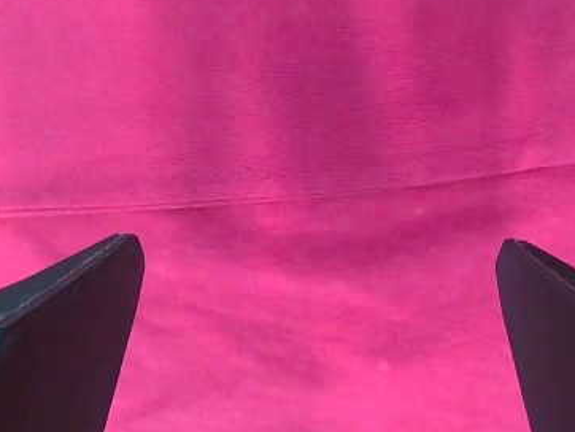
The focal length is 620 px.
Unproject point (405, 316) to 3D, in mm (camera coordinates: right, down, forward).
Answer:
(38, 32, 199)

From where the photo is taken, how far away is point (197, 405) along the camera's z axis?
8.94 inches

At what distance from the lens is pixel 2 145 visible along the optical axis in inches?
8.40

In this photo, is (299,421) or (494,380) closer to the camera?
(494,380)

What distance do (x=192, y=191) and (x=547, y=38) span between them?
0.116 m

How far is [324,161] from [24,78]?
102 mm

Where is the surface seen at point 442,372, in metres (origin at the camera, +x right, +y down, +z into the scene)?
(0.051, 0.051, 0.203)

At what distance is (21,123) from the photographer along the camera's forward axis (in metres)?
0.210

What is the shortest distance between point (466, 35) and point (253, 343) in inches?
4.76

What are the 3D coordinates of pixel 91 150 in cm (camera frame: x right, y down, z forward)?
(-6.4, -2.2, 20.7)

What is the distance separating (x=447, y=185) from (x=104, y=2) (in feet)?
0.392

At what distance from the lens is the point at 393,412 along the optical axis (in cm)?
21.1

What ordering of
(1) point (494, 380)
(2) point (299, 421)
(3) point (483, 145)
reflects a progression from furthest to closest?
1. (2) point (299, 421)
2. (1) point (494, 380)
3. (3) point (483, 145)

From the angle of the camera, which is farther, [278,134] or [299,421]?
[299,421]

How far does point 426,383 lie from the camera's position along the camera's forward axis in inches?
8.07

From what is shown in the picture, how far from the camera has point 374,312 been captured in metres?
0.201

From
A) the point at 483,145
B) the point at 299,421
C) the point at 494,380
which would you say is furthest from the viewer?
the point at 299,421

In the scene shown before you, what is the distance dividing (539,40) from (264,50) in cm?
7.8

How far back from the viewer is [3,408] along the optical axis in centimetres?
9.3

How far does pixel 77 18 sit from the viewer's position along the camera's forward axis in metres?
0.195

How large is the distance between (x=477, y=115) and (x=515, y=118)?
0.011 m

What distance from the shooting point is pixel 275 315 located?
0.210 metres

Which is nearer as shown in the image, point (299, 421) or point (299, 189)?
point (299, 189)
